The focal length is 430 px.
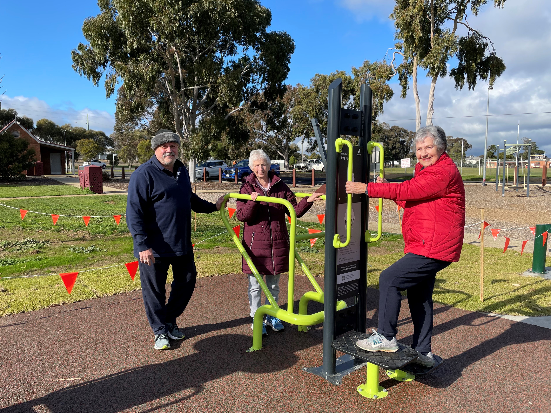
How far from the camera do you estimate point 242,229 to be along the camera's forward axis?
998 cm

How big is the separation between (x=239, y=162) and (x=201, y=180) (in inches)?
202

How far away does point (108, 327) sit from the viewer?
4180 mm

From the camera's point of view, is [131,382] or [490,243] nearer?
[131,382]

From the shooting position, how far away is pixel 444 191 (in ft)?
9.35

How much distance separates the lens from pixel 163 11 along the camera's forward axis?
21.5m

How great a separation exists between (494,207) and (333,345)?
49.5ft

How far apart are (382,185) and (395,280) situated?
663 mm

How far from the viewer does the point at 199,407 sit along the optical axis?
282 cm

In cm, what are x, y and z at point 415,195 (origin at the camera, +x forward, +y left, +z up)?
(284, -93, 7)

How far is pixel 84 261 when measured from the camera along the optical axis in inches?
269

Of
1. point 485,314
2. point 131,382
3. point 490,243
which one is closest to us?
point 131,382

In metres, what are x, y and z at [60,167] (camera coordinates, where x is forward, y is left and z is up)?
(44.49, 22.25, 4.02)

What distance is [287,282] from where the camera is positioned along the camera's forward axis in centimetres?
614

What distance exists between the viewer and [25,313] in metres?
4.51

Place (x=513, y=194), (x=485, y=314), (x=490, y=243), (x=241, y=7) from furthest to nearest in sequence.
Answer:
(x=241, y=7) > (x=513, y=194) > (x=490, y=243) > (x=485, y=314)

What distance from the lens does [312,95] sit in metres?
40.2

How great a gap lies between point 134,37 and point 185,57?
11.2 feet

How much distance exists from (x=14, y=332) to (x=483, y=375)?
4.09 m

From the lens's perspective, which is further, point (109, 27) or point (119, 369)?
point (109, 27)

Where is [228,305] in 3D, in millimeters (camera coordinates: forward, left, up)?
(4912, 542, -1139)

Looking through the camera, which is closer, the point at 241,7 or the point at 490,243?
the point at 490,243

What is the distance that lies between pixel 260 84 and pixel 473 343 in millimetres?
24459
